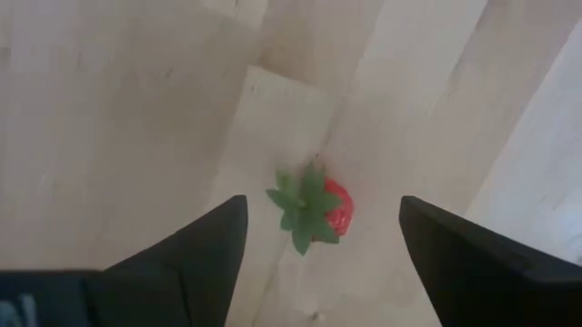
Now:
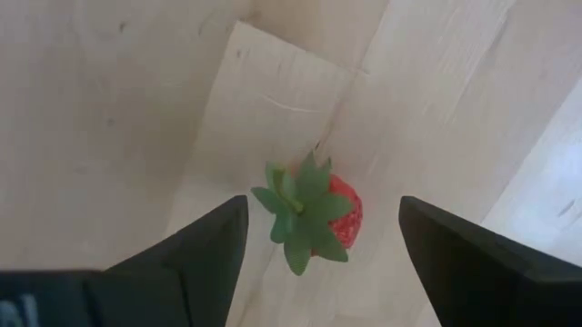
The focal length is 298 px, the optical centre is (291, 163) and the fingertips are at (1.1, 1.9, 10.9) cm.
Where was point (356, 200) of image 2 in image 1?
[347, 197]
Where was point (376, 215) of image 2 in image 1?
[368, 208]
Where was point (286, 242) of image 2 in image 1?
[294, 231]
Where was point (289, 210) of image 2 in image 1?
[294, 206]
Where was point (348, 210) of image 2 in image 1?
[340, 205]
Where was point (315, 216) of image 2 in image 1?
[314, 210]
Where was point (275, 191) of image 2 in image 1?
[283, 191]
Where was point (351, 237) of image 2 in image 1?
[344, 226]
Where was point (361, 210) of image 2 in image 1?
[352, 204]
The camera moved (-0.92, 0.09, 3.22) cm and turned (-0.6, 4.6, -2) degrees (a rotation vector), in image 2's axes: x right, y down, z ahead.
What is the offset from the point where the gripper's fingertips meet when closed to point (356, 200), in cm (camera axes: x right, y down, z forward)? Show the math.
Match in image 1: (347, 197)
Lens distortion: small
With the camera's turn undone = (347, 197) rotated by (0.6, -4.6, 2) degrees = (321, 195)
Parallax in x = 321 − 356 = -35 px
Pixels from centre = 321 − 291 = 30 px
Depth = (focal length × move right − pixels from centre × move ahead) ÷ parallax = (298 × (-0.92) − 30 × 3.22) ÷ (-35) = (-274.16 − 96.6) ÷ (-35) = -370.76 ÷ (-35) = 10.6 cm
Right of the camera = (x − centre x) × depth ÷ focal length = (356 − 291) × 10.6 ÷ 298 = 2.3 cm
Down from the camera = (y − centre y) × depth ÷ focal length = (200 − 163) × 10.6 ÷ 298 = 1.3 cm
Offset = (right, down, depth) − fingertips = (2.3, 1.3, 10.6) − (1.1, 1.9, 10.9) = (1.2, -0.6, -0.3) cm
Between the fingers? yes
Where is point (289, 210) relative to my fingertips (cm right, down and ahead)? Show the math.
Match in image 1: (294, 206)
Lens distortion: small
With the camera's turn undone = (294, 206) rotated by (0.6, -4.6, 2) degrees = (269, 203)
Parallax in x = 269 − 289 = -20 px
Pixels from centre = 269 − 291 = -22 px
Depth = (focal length × move right − pixels from centre × move ahead) ÷ parallax = (298 × (-0.92) − (-22) × 3.22) ÷ (-20) = (-274.16 − (-70.84)) ÷ (-20) = -203.32 ÷ (-20) = 10.2 cm
Right of the camera = (x − centre x) × depth ÷ focal length = (289 − 291) × 10.2 ÷ 298 = -0.1 cm
Down from the camera = (y − centre y) × depth ÷ focal length = (210 − 163) × 10.2 ÷ 298 = 1.6 cm
Offset = (right, down, depth) − fingertips = (-0.1, 1.6, 10.2) − (1.1, 1.9, 10.9) = (-1.2, -0.3, -0.7) cm
Between the fingers? yes
